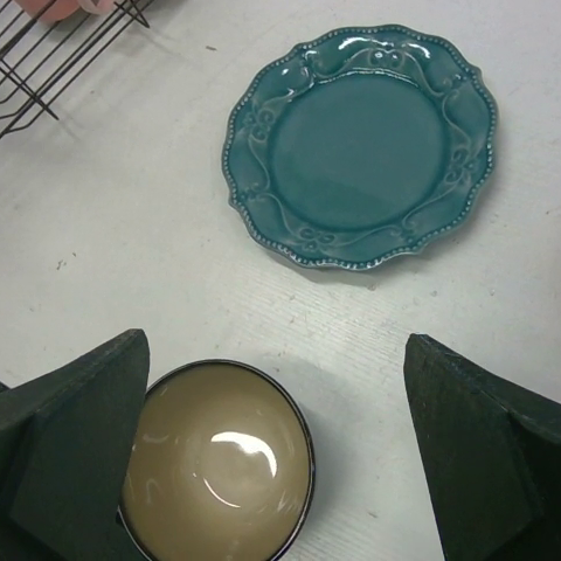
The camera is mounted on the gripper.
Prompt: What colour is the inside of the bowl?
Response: Tan or light brown

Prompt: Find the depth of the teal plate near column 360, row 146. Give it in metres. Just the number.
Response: 0.388

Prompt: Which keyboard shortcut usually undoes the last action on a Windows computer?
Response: Ctrl+Z

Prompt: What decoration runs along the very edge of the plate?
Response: The plate's scalloped edge has a row of small raised beads.

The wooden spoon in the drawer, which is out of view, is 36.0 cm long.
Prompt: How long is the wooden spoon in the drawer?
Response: 36.0 cm

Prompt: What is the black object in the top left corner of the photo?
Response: It is part of a black wire rack or basket.

